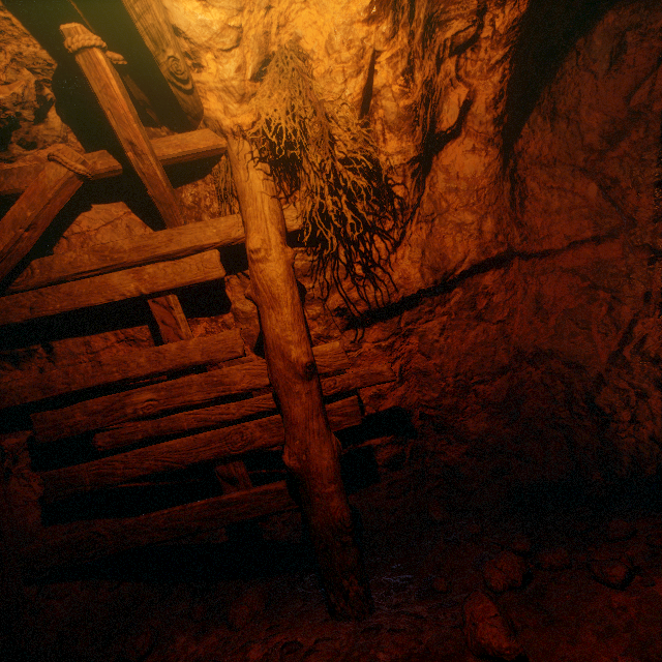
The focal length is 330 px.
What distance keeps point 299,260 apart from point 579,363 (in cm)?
319

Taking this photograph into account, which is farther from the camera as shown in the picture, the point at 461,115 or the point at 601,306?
the point at 601,306

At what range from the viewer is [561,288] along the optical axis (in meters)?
3.55

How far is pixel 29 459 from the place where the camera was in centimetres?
296

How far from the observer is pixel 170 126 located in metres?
2.89

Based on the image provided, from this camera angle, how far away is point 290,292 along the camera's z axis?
8.57 ft

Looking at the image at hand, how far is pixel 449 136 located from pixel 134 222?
3.14m

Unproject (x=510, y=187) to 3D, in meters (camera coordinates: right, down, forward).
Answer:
(1.84, -1.47, 3.39)

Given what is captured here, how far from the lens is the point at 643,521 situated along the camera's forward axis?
8.96 ft

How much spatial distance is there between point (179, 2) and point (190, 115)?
0.72 metres

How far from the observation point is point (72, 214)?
306 cm

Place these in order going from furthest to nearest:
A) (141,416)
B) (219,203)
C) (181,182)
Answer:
1. (181,182)
2. (219,203)
3. (141,416)

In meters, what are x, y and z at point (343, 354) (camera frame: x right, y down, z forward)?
(0.11, 0.20, 2.85)

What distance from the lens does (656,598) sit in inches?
79.2

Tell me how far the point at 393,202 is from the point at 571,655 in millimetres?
3341

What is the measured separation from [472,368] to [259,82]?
10.5 ft

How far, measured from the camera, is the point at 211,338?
281cm

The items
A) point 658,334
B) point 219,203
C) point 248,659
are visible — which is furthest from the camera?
point 658,334

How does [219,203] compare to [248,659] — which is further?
[219,203]

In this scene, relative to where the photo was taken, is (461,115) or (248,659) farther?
(461,115)

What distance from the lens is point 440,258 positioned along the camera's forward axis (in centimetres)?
331

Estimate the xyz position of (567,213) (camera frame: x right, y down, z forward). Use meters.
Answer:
(2.49, -1.24, 3.49)

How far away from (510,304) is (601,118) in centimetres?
216
